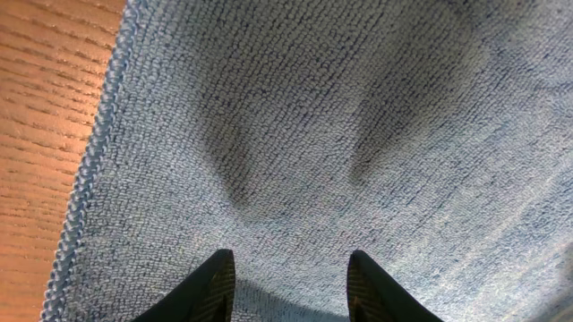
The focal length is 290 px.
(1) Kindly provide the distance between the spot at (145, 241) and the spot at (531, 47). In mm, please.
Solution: 151
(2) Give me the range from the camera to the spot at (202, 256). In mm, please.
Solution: 113
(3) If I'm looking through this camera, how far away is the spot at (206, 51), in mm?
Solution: 82
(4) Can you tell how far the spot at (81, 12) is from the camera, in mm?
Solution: 73
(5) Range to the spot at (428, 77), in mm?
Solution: 97
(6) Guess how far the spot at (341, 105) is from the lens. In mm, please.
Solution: 97
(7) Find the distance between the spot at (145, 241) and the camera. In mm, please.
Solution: 105
